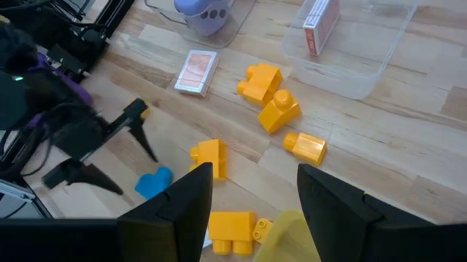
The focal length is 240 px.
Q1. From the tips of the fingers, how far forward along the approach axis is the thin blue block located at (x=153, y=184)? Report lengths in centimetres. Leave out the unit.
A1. 25.3

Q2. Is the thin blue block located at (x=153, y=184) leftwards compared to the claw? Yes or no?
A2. yes

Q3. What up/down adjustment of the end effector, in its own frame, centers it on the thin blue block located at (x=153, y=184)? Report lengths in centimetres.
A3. down: 17.3

